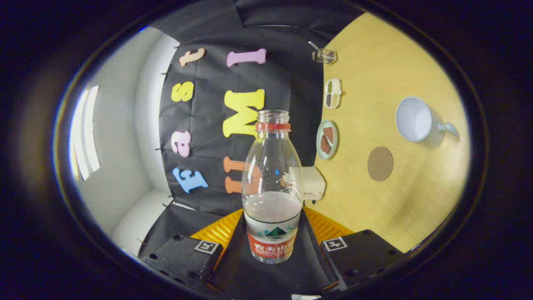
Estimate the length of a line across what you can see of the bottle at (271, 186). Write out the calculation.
Real span ≈ 5.3 cm
Endpoints: (241, 186), (302, 186)
Span in the image = 302 − 241 = 61 px
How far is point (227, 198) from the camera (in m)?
1.037
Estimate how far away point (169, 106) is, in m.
0.908
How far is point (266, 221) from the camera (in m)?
0.103
